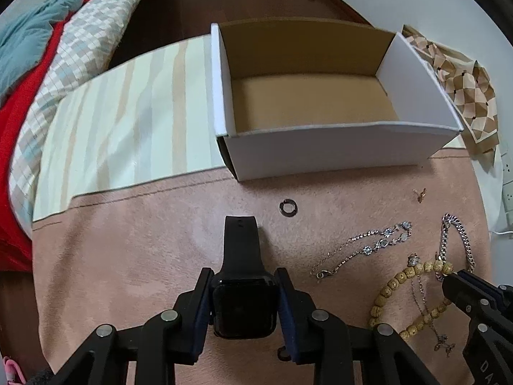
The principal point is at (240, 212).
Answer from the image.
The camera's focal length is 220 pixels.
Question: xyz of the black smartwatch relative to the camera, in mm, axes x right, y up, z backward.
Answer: (1, -36, -99)

